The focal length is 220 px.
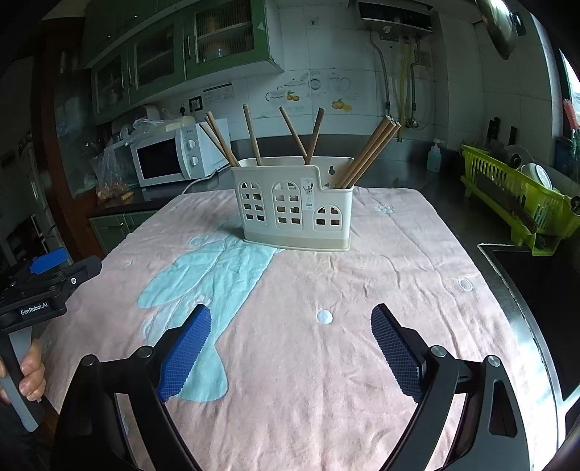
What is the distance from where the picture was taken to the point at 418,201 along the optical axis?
0.514 metres

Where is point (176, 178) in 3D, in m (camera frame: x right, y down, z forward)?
(-0.513, -0.309, 0.891)

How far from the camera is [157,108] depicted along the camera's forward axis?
0.957 metres

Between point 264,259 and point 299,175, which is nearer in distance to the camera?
point 299,175

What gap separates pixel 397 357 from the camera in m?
0.078

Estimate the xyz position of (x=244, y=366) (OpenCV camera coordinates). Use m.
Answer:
(-0.047, 0.128, 0.210)

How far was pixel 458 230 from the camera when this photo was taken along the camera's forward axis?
0.416 metres

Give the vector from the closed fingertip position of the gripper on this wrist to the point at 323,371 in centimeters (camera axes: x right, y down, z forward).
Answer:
(3.4, 9.0, 7.1)

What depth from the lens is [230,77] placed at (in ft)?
2.734

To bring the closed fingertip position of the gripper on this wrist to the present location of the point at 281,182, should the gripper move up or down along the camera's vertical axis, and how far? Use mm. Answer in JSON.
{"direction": "up", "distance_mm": 130}

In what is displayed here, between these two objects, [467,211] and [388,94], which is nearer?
[467,211]

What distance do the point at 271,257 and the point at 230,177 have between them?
60.2 centimetres

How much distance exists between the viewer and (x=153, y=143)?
802 millimetres

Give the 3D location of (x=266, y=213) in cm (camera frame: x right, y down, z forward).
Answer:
(-3.6, -5.4, 36.1)

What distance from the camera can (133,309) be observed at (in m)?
0.277

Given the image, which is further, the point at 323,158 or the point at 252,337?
the point at 323,158

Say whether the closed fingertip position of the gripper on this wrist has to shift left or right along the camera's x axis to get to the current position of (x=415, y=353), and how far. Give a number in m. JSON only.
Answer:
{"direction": "right", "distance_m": 0.047}

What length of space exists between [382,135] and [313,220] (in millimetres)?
171

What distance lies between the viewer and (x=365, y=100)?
88.6 centimetres

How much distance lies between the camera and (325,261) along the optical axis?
1.118 feet

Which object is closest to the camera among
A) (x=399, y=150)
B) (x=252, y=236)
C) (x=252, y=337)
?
(x=252, y=337)

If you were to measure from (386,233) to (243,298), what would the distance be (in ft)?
0.936

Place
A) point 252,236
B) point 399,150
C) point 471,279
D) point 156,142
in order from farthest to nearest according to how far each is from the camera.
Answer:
point 399,150 → point 156,142 → point 252,236 → point 471,279

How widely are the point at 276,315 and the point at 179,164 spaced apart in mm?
864

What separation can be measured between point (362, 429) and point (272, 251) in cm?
29.8

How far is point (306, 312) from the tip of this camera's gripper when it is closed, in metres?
0.148

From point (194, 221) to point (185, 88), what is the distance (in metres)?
0.873
